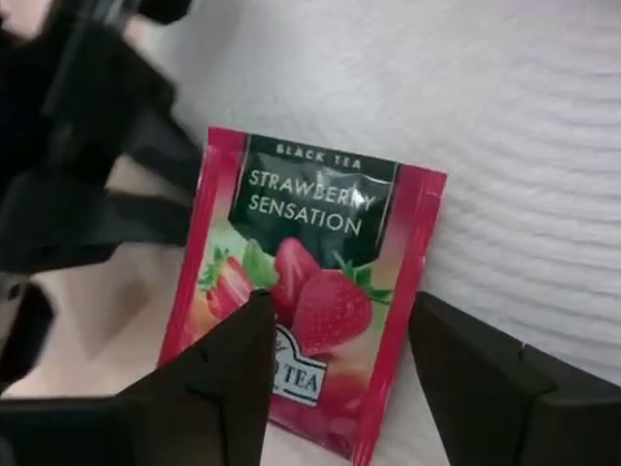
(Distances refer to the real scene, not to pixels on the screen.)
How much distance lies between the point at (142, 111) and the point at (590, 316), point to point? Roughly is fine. roughly 5 inches
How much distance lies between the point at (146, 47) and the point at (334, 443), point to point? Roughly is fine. roughly 7 inches
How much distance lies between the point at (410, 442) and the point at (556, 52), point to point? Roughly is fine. roughly 4 inches
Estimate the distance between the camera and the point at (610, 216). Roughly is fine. Estimated at 4 inches.
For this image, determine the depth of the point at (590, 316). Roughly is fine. Somewhere near 4 inches.
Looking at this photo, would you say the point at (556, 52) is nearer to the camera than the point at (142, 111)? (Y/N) Y
